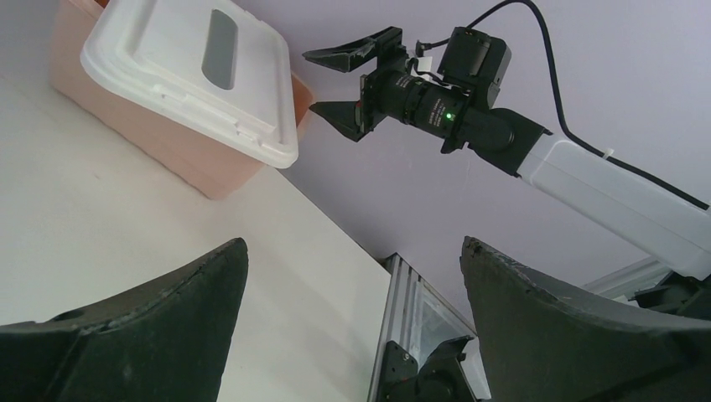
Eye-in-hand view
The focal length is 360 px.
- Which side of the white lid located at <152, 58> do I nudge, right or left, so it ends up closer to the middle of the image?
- Left
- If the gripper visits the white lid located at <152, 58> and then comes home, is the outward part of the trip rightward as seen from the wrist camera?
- No
